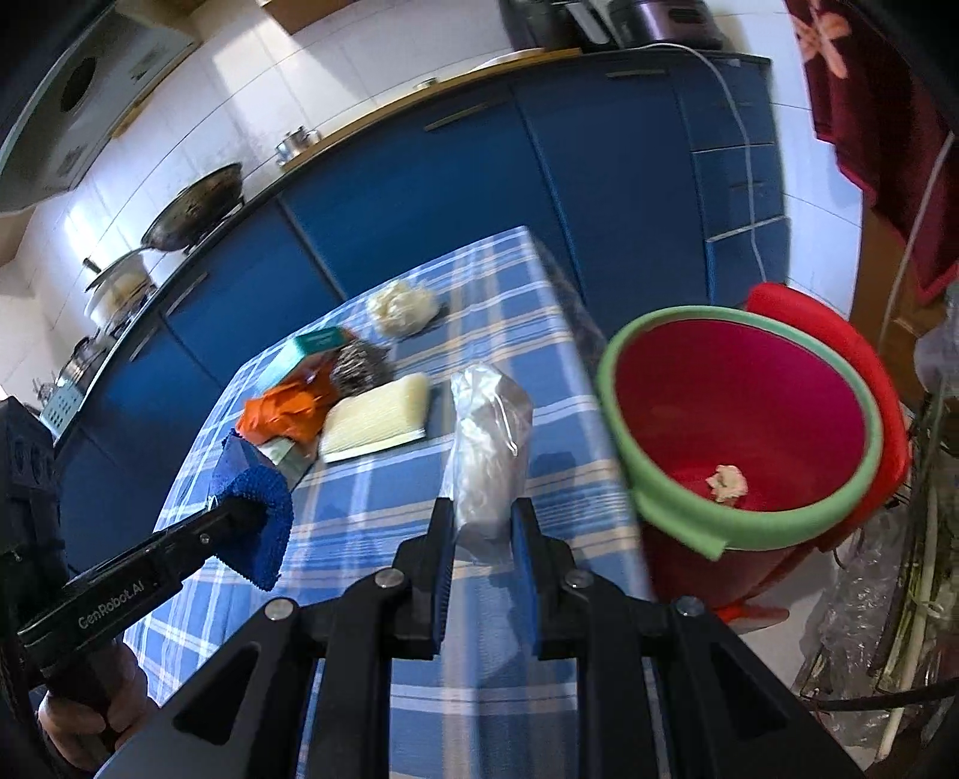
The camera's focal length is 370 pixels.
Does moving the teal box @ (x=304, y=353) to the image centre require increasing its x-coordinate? yes
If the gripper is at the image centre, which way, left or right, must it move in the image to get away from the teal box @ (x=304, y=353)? right
